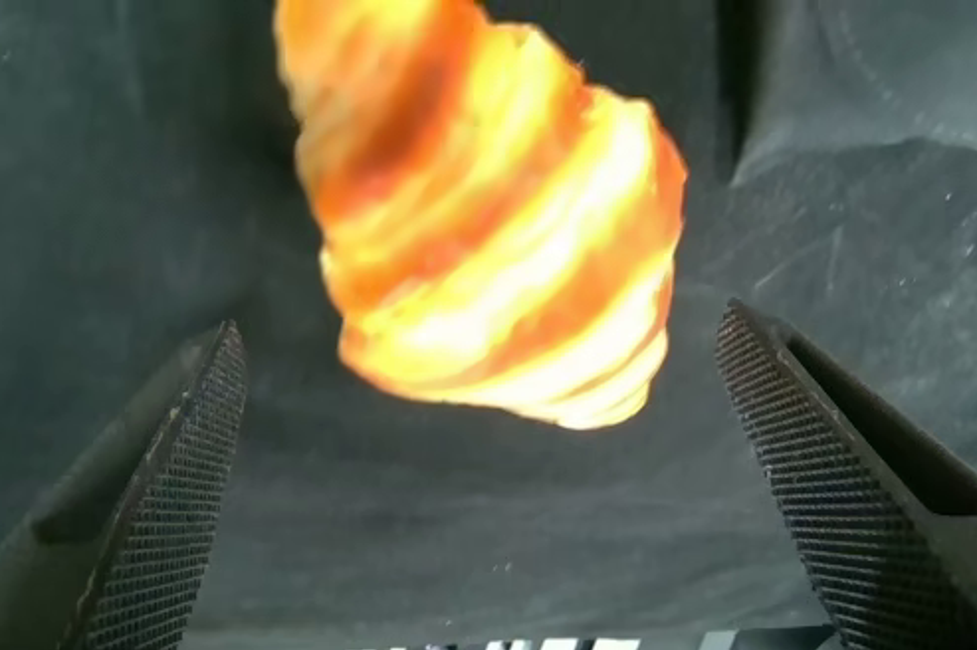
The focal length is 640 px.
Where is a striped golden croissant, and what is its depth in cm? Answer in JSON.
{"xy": [492, 175], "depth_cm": 11.2}
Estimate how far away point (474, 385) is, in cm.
13.1
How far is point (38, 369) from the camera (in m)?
0.156
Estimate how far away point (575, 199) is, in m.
0.116
